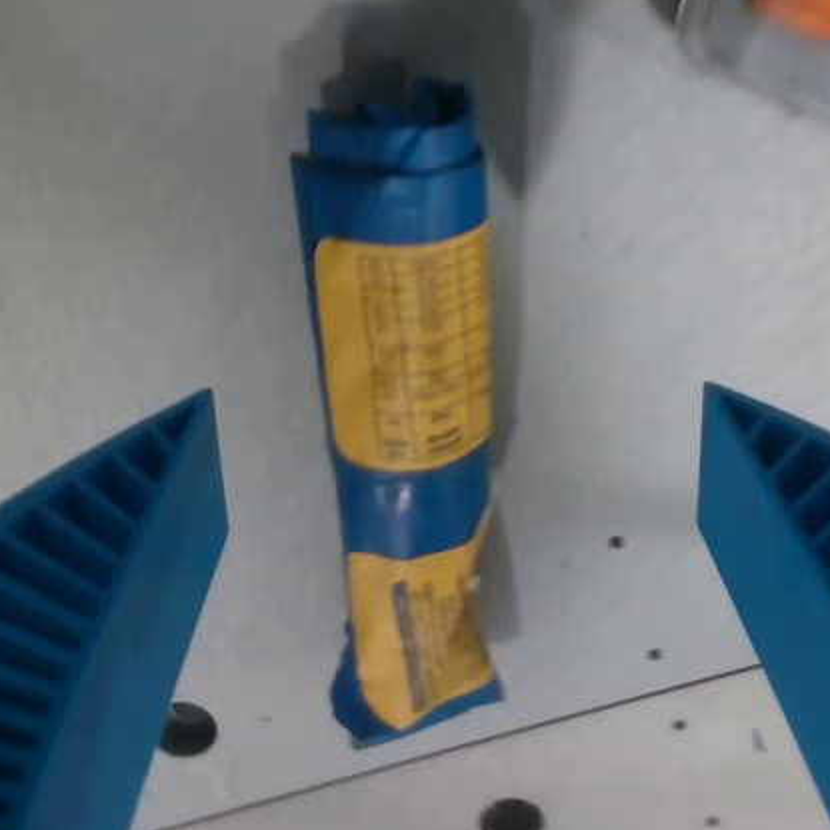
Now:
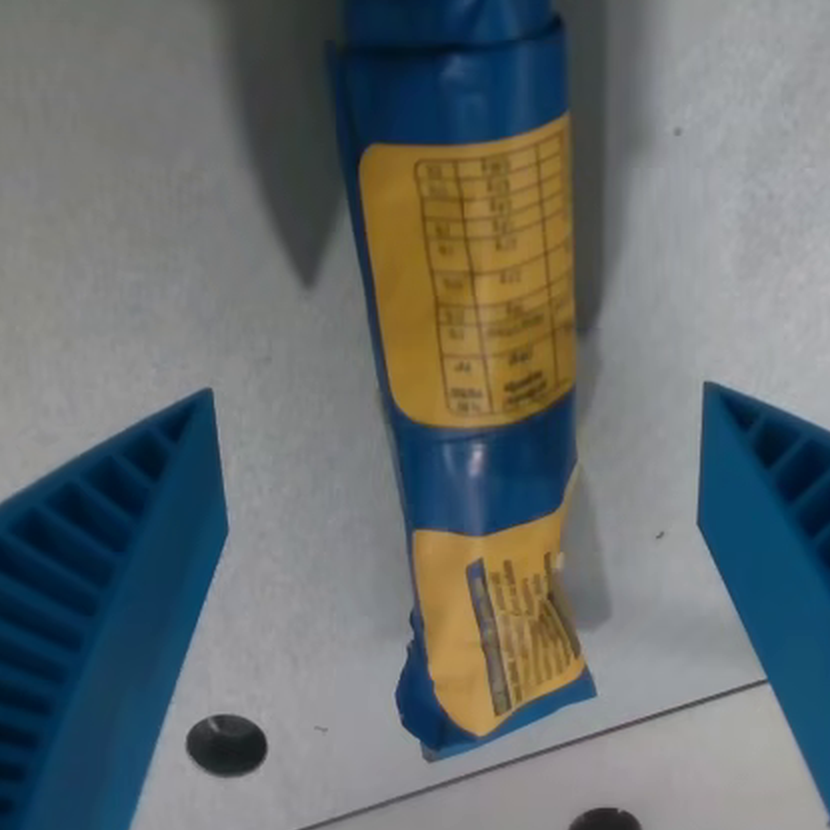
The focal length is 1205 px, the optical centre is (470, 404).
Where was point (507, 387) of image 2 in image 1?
[429, 439]
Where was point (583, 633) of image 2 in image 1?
[494, 645]
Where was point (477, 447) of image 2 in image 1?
[404, 486]
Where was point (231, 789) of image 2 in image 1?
[184, 768]
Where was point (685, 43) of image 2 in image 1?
[592, 162]
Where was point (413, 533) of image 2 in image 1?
[348, 555]
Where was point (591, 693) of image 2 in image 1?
[499, 697]
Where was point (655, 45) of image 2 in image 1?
[567, 162]
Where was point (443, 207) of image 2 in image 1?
[380, 293]
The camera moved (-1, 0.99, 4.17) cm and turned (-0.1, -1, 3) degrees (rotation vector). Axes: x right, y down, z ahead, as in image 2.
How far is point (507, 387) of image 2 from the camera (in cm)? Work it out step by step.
Same point in image 1: (429, 439)
Lens distortion: small
Without the rotation = (429, 439) rotated by (0.1, 1, -3) degrees = (452, 438)
Shift in x = 452 - 507 = -55 px
Pixels from centre = 452 - 470 = -18 px
Depth = (focal length · move right - pixels from centre · move ahead) / shift = (1205 · (-1) - (-18) · 4.17) / (-55) = (-1205 - (-75.06)) / (-55) = -1129.94 / (-55) = 20.5 cm
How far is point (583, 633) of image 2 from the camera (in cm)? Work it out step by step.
Same point in image 1: (494, 645)
Lens distortion: small
Without the rotation = (494, 645) rotated by (0.1, 1, -3) degrees = (528, 641)
Shift in x = 528 - 583 = -55 px
Pixels from centre = 528 - 470 = 58 px
Depth = (focal length · move right - pixels from centre · move ahead) / shift = (1205 · (-1) - 58 · 4.17) / (-55) = (-1205 - 241.86) / (-55) = -1446.86 / (-55) = 26.3 cm
